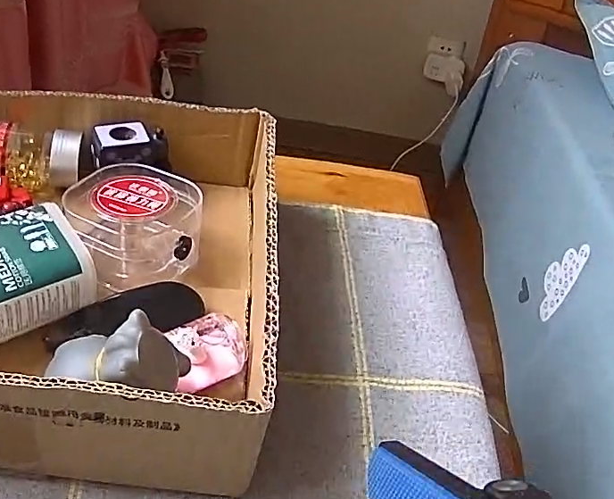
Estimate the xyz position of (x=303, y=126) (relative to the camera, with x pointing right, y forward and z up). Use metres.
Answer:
(-0.002, 1.553, 0.289)

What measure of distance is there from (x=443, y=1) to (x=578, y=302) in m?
0.800

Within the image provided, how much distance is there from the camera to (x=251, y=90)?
1487mm

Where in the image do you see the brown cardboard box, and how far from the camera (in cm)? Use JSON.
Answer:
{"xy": [37, 436], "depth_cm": 25.7}

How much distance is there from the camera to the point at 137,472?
280mm

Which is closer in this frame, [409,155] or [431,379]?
[431,379]

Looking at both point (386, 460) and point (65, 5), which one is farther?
point (65, 5)

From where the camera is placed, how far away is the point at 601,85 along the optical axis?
1123 millimetres

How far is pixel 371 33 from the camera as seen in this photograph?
1.407 metres

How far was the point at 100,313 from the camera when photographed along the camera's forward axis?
33.4cm

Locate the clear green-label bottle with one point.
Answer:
[2, 279]

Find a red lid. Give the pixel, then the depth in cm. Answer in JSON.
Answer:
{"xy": [130, 197], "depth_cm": 36.7}

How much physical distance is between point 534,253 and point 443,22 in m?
0.647

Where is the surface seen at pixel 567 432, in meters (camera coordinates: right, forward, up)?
(0.338, 0.775, -0.220)

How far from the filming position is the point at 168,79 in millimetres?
1231

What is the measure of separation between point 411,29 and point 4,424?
132.5 cm

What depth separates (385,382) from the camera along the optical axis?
1.244ft

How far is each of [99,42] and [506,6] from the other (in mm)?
754

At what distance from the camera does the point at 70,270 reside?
0.317 meters

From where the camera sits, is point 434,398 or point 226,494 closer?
point 226,494
